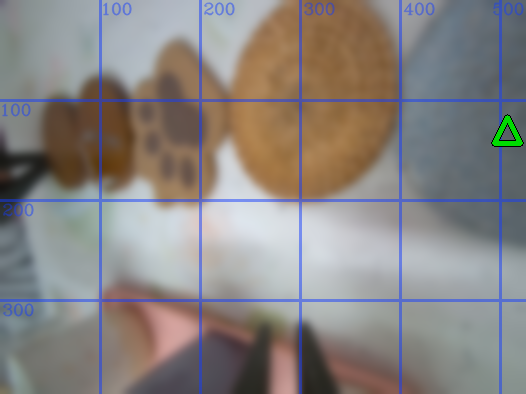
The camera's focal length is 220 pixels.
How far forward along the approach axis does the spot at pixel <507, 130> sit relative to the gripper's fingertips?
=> 3.0 cm
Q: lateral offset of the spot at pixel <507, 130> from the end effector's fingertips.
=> 9.1 cm right
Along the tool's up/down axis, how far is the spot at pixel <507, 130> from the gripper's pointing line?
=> 7.4 cm up
